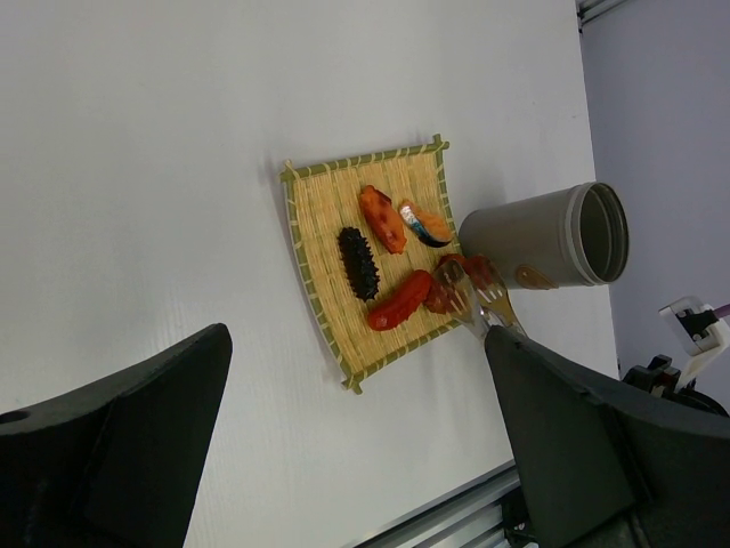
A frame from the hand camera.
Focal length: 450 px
fingertips to the food located at (379,211): 312 mm
